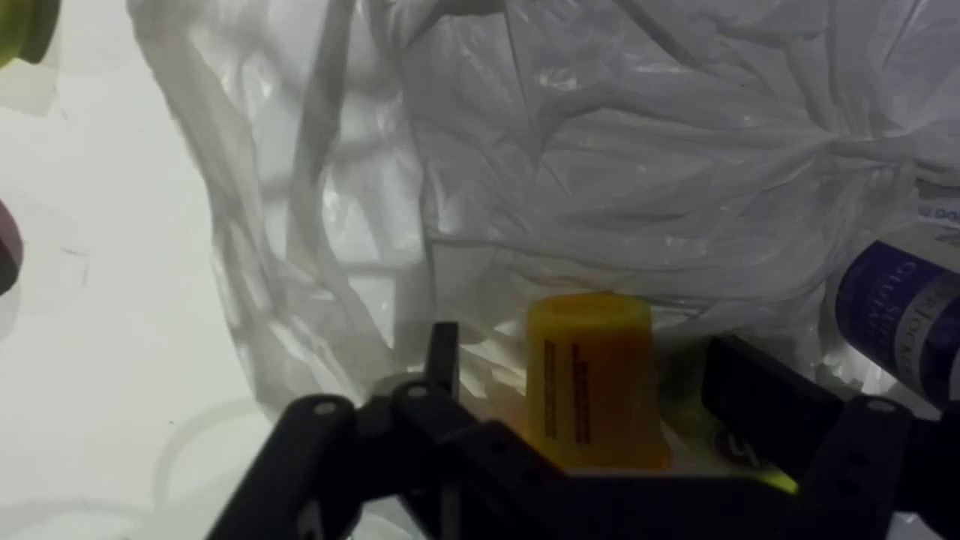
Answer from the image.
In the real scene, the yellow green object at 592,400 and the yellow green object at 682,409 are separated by 4.8 centimeters, point to point.
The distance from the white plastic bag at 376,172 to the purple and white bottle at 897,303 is 14.9 centimeters.
